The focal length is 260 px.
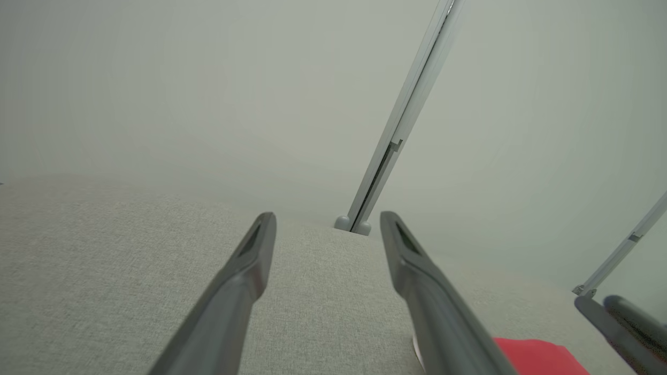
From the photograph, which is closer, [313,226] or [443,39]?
[313,226]

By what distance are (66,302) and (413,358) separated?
0.293 meters

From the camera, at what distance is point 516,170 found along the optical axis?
77.6 centimetres

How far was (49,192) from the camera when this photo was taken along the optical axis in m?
0.305

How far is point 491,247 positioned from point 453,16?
2.346ft

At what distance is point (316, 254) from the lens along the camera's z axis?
0.350m

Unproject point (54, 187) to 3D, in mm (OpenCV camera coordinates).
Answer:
(-349, 0, 316)

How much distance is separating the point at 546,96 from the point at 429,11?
39.9cm

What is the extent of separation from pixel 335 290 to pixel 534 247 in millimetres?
944

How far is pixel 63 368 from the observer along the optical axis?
149mm

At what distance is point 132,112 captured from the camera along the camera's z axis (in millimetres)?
621

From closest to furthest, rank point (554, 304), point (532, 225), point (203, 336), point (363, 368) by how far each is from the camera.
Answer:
point (203, 336) < point (363, 368) < point (554, 304) < point (532, 225)

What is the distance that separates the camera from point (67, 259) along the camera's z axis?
0.724 feet

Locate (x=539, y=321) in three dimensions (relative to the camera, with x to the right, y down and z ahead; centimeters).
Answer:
(31.2, 20.3, 37.4)

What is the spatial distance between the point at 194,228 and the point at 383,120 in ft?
1.715

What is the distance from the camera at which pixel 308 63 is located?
616 millimetres

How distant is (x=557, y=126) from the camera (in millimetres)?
731

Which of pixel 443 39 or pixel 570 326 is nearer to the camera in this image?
pixel 570 326

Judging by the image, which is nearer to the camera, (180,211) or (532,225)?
(180,211)

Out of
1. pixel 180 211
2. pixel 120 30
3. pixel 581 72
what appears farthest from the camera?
pixel 581 72

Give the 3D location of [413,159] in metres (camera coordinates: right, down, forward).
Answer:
(0.224, -0.077, 0.739)

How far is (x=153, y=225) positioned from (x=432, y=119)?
65.4 cm

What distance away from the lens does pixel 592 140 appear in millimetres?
756
